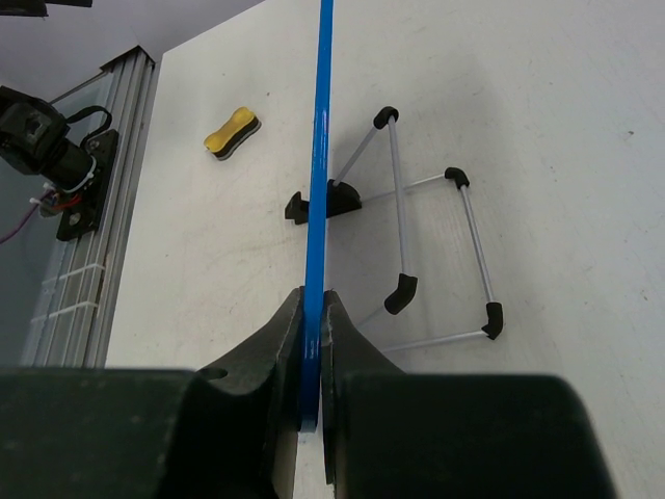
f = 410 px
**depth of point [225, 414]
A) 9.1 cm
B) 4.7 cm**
B

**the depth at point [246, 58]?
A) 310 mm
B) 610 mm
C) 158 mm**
B

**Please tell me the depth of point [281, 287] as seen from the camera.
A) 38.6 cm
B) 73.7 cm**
A

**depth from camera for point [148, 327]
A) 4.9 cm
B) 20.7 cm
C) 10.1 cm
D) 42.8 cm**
D

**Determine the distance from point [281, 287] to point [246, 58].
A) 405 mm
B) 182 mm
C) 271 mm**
A

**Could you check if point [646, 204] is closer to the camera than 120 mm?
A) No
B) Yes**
A

